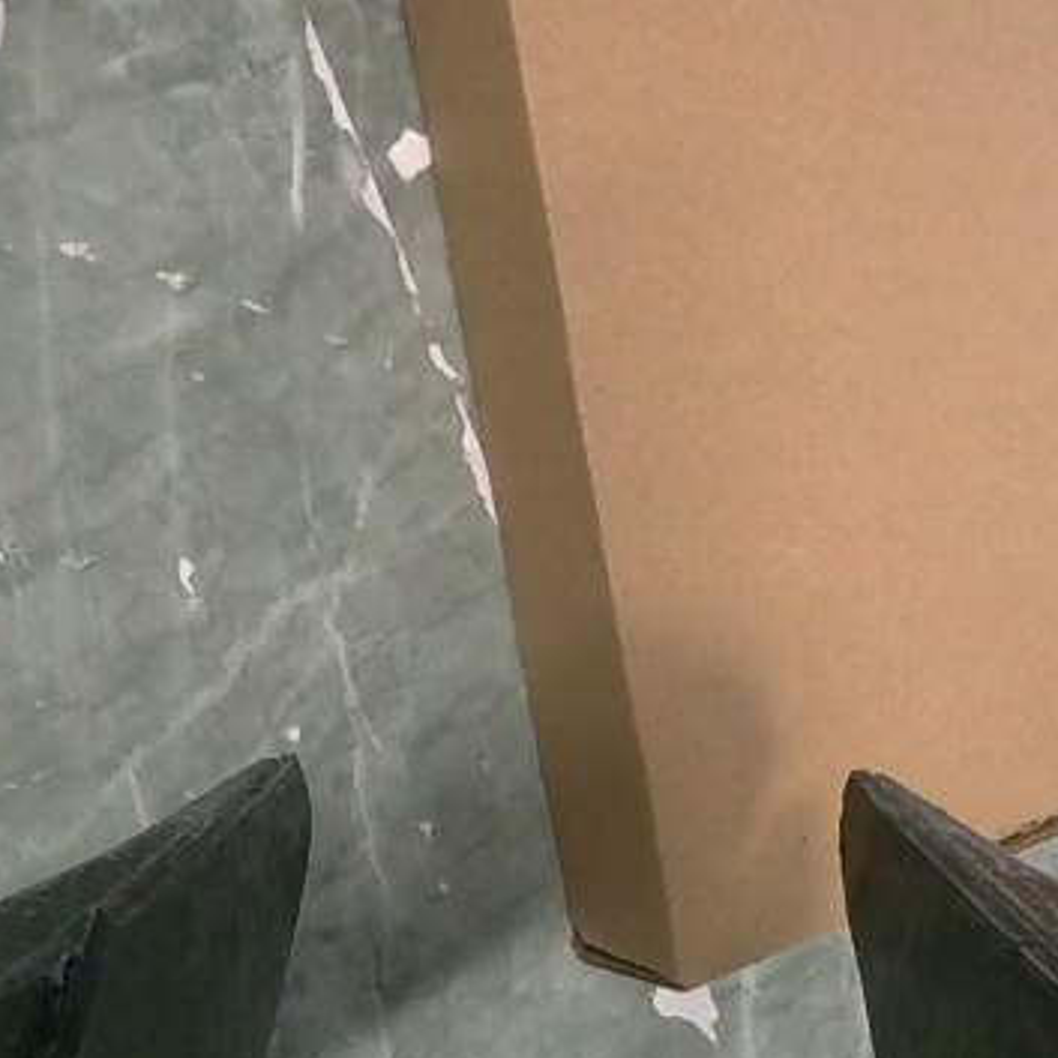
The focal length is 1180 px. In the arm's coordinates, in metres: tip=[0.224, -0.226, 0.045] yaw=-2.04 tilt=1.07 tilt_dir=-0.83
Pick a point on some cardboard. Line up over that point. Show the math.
Cardboard: pixel (789, 208)
Going straight down, the gripper lands at: (470, 792)
Error right in the image ≈ 0.034 m
Error up in the image ≈ 0.086 m
Image right, in the arm's axes = (cos(yaw), sin(yaw)) = (cos(-2.04), sin(-2.04)) = (-0.452, -0.892)
Image up, in the arm's axes = (-sin(yaw), cos(yaw)) = (0.892, -0.452)
Move = error right * image right + error up * image up = 0.034 * (-0.452, -0.892) + 0.086 * (0.892, -0.452) = (0.061, -0.069) m
Target = tip + move = (0.224, -0.226) + (0.061, -0.069) = (0.285, -0.295) m
Length of the move = sqrt(0.061^2 + (-0.069)^2) = 0.092 m
Lined up before the move (within 0.02 m)? 0.092 >= 0.02, so no
